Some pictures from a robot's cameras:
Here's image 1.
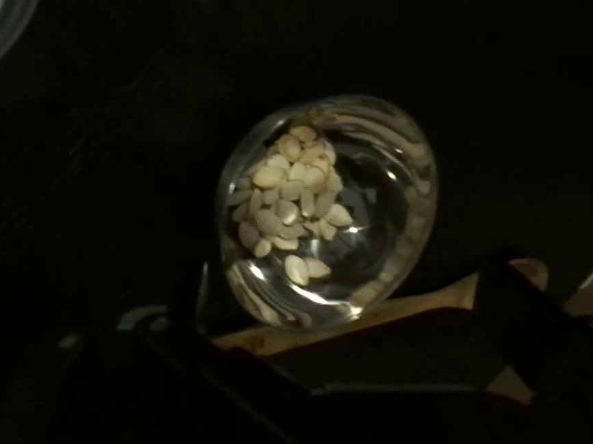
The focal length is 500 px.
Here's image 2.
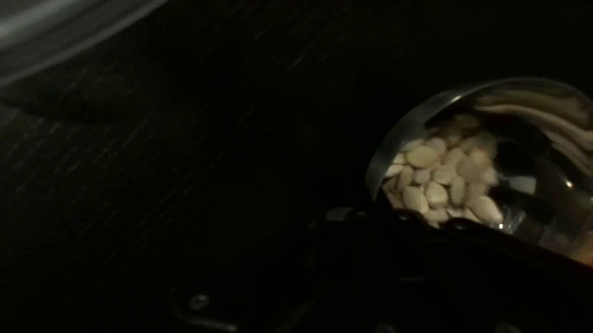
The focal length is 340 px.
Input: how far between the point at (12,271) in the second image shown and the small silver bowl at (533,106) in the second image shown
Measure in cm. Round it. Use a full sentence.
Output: The distance from the point at (12,271) in the second image shown to the small silver bowl at (533,106) in the second image shown is 26 cm.
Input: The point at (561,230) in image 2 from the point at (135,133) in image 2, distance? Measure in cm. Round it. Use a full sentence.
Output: The point at (561,230) in image 2 and the point at (135,133) in image 2 sit about 22 cm from each other.
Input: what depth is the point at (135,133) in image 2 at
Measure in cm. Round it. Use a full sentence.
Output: In camera coordinates, the point at (135,133) in image 2 has a depth of 15 cm.
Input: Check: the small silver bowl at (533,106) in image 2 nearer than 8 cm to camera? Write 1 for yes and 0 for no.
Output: 0
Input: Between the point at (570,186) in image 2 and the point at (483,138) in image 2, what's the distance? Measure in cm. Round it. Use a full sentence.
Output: The real-world distance between the point at (570,186) in image 2 and the point at (483,138) in image 2 is approximately 5 cm.
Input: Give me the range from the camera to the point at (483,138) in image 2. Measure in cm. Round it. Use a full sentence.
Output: Seen from the camera, the point at (483,138) in image 2 lies at a depth of 19 cm.
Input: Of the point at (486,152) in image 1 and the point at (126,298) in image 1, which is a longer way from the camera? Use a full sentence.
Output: In terms of distance to the camera, between the point at (486,152) in image 1 and the point at (126,298) in image 1 the larger belongs to the point at (486,152) in image 1.
